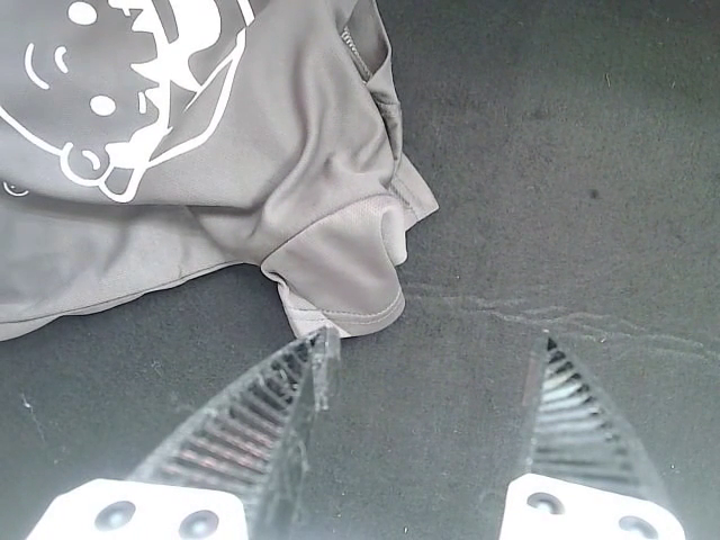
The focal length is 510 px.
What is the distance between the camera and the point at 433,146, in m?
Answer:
It's roughly 0.314 metres from the lens.
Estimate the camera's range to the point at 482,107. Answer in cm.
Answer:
Roughly 31.7 centimetres from the viewpoint.
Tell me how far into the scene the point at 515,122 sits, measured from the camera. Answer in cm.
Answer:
Looks like 31.9 centimetres.
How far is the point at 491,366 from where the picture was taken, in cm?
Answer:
Estimated at 31.9 centimetres.
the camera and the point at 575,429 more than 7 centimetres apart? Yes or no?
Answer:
Yes.
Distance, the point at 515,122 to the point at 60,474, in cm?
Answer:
About 34.4 centimetres.
